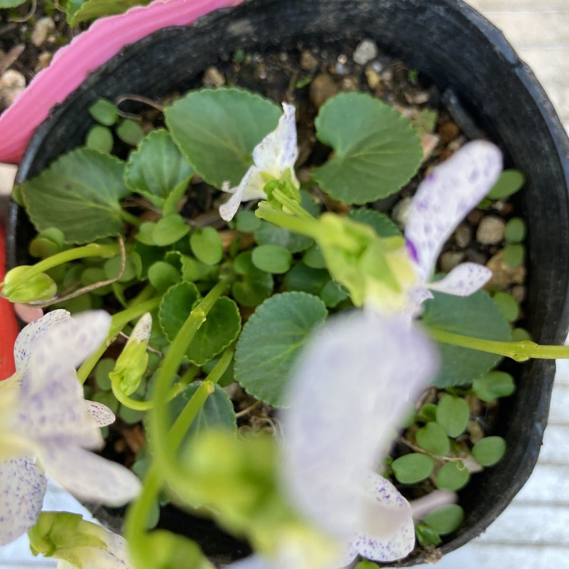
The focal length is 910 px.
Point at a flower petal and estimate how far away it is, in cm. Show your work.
Location: (349, 410)
Opposite edges: (310, 516), (385, 318)
Size in pixels = √((385 − 310)² + (516 − 318)²) = 212 px
Actual size ≈ 1.8 cm
Depth = focal length × actual size / size in pixels = 910 × 1.8 / 212 = 7.7 cm
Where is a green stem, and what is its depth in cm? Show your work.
Location: (114, 333)
Opposite edges: (77, 376), (157, 296)
Size in pixels = √((157 − 77)² + (376 − 296)²) = 113 px
Actual size ≈ 1.7 cm
Depth = focal length × actual size / size in pixels = 910 × 1.7 / 113 = 13.7 cm
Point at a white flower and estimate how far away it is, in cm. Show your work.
Location: (267, 163)
Opposite edges: (225, 220), (294, 107)
Size in pixels = √((294 − 225)² + (220 − 107)²) = 132 px
Actual size ≈ 1.9 cm
Depth = focal length × actual size / size in pixels = 910 × 1.9 / 132 = 13.1 cm
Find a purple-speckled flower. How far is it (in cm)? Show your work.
Location: (447, 214)
Opposite edges: (420, 303), (471, 142)
Size in pixels = √((471 − 420)² + (303 − 142)²) = 169 px
Actual size ≈ 2.0 cm
Depth = focal length × actual size / size in pixels = 910 × 2.0 / 169 = 10.8 cm
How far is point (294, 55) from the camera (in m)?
0.17
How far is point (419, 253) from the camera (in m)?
0.11
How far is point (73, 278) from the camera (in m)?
0.16
